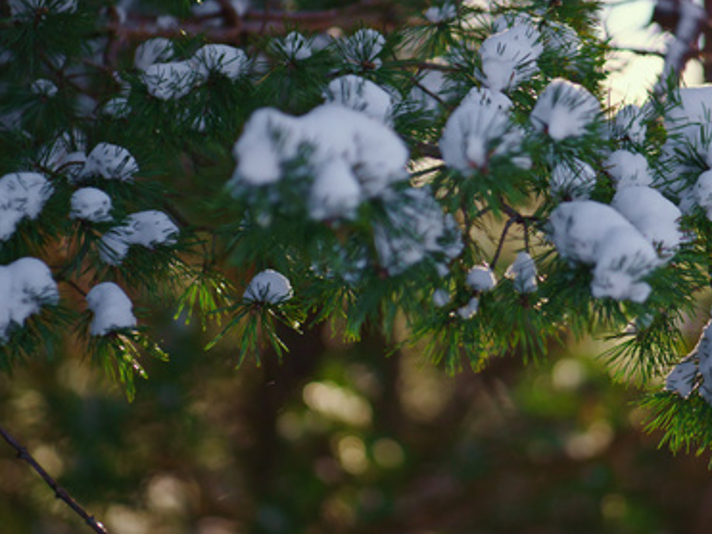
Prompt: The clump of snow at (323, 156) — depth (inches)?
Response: 28.4 in

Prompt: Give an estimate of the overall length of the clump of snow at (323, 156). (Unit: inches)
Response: 5.1 in

